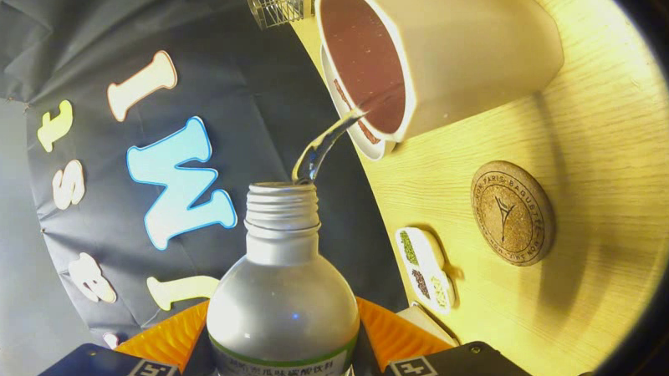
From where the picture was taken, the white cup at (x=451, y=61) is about 8 cm away.
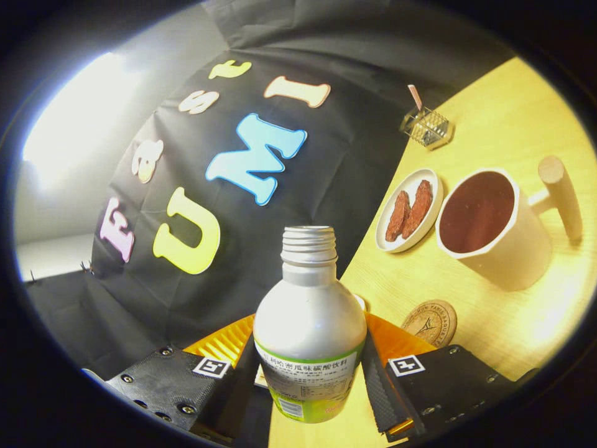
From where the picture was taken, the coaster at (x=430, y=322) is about 19 cm away.
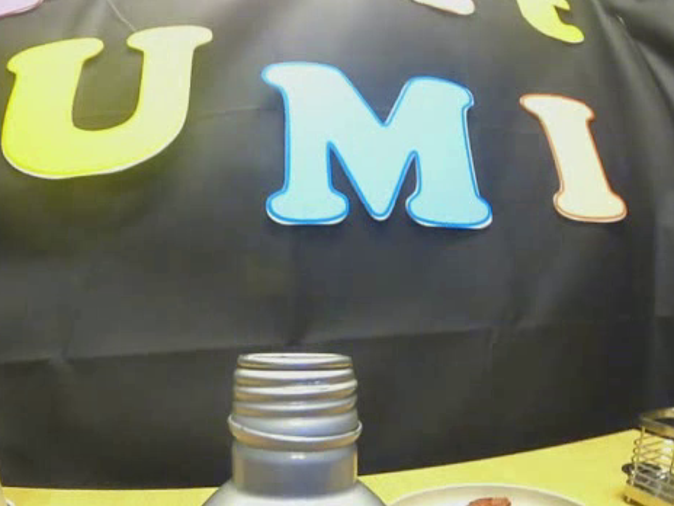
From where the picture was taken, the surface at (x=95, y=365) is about 50 cm away.
